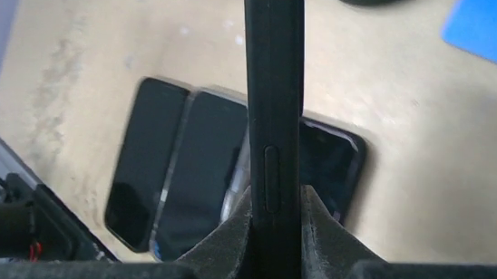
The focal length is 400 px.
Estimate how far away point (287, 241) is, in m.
0.097
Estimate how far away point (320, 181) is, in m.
0.244
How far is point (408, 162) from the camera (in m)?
0.224
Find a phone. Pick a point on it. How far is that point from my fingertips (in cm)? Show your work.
Where the fingertips would meet: at (281, 192), depth ≈ 15.0 cm
Phone: at (159, 101), depth ≈ 34.5 cm
Ahead = object depth − fingertip depth = 34.5 − 15.0 = 19.5 cm
Right of the fingertips ≈ -10.9 cm
Down from the fingertips ≈ -6.0 cm
Straight-line distance = √(ahead² + right² + down²) = √(19.5² + (-10.9)² + (-6.0)²) = 23.1 cm
